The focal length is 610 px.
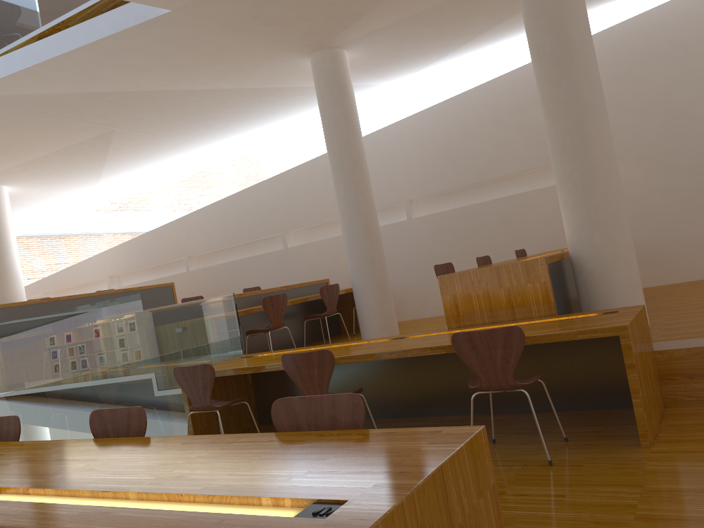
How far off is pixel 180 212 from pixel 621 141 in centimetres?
729

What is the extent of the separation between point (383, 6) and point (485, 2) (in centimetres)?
111

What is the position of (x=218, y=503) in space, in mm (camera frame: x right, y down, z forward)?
(-327, 585, 1489)

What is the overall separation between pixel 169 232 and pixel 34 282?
14.2 ft

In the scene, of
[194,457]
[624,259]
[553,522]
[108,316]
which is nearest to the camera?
[194,457]

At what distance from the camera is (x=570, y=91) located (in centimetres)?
417

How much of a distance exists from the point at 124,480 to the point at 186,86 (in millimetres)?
6429

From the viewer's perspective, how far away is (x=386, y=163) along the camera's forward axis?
855 centimetres

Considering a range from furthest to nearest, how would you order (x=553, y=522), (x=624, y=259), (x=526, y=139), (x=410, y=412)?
(x=526, y=139) → (x=410, y=412) → (x=624, y=259) → (x=553, y=522)

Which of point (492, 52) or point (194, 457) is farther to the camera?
point (492, 52)

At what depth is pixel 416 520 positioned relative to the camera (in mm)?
1266

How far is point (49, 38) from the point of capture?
20.0ft

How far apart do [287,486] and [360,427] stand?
0.55 meters

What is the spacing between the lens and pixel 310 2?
5560 mm

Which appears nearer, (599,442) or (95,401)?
(599,442)

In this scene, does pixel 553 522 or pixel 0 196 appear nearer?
pixel 553 522

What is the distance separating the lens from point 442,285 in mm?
4302

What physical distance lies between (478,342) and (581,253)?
1.54 meters

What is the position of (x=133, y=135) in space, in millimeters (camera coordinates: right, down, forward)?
(-3180, -1868, 8882)

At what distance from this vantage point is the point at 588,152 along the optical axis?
4.15 metres

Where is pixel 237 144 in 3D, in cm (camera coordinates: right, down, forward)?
(-187, -196, 998)

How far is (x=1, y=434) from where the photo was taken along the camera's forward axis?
3.21 metres

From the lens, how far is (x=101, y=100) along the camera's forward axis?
7.51 metres
